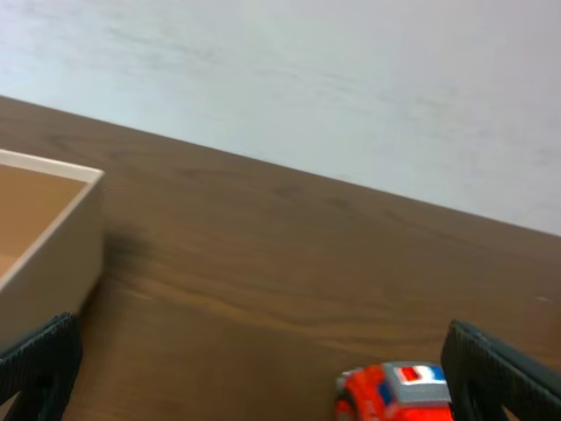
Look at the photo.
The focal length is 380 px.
Along the viewing direction, how far away is the point at (337, 159) in centimeters? Answer: 60.9
From the camera's point of view, is the point at (74, 351) more than 5 cm away? Answer yes or no. Answer: Yes.
Which of the point at (282, 384) and the point at (181, 191) is at the front, depth-wise? Answer: point at (282, 384)
The point at (120, 240) vs the point at (177, 25): is the first one farther from the camera? Answer yes or no. Answer: No.
How far away does the point at (326, 68) sit from the point where this was shot in centimeters? Answer: 54.1
How far off is the point at (120, 240) from the point at (326, 68) in centimeters? Answer: 36.5
